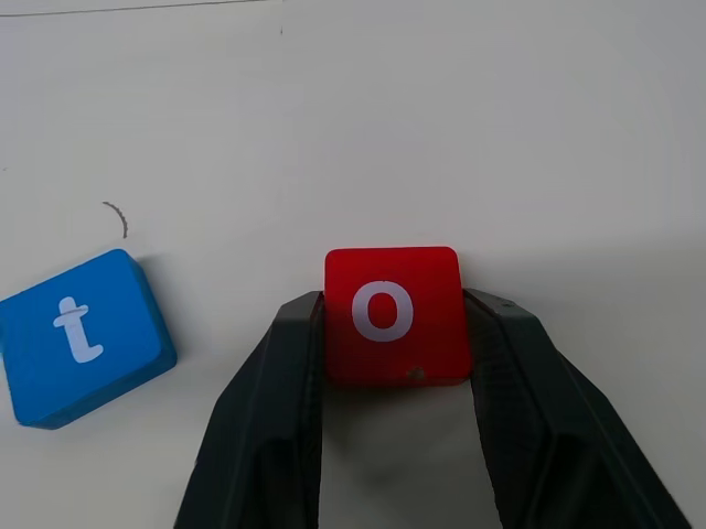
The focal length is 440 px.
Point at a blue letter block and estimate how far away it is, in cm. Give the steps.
Position in the image: (84, 336)
Edge pixels: (49, 280), (105, 401)
Size in the image = √((105 - 49)² + (401 - 280)²) = 133 px
Physical size ≈ 3.3 cm
Depth = focal length · physical size / size in the image = 440 · 3.3 / 133 = 10.9 cm
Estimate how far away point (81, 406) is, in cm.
9.8
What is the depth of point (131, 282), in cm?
10.7
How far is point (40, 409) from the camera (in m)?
0.094
